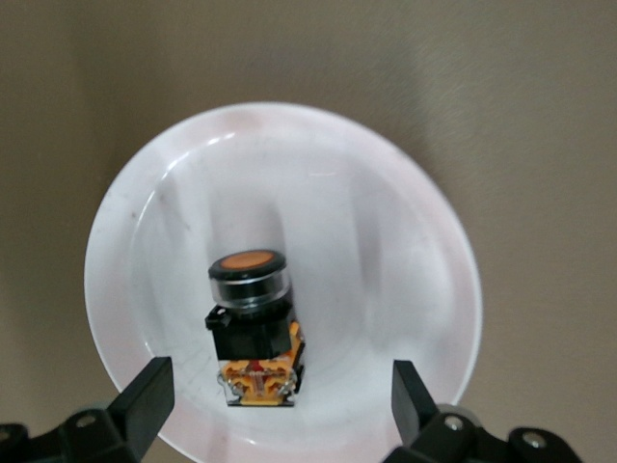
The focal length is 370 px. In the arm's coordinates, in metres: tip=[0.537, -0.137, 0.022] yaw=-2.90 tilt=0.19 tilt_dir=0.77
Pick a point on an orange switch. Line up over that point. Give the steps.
Orange switch: at (249, 329)
Spot straight below the gripper: (286, 367)
Error right in the image ≈ -0.015 m
Error up in the image ≈ 0.019 m
Image right, in the arm's axes = (cos(yaw), sin(yaw)) = (cos(-2.90), sin(-2.90)) = (-0.971, -0.239)
Image up, in the arm's axes = (-sin(yaw), cos(yaw)) = (0.239, -0.971)
Move = error right * image right + error up * image up = -0.015 * (-0.971, -0.239) + 0.019 * (0.239, -0.971) = (0.019, -0.015) m
New position = tip + move = (0.537, -0.137) + (0.019, -0.015) = (0.556, -0.152) m
Length of the move = sqrt(0.019^2 + (-0.015)^2) = 0.024 m
Lined up before moving (within 0.02 m)? 0.024 >= 0.02, so no
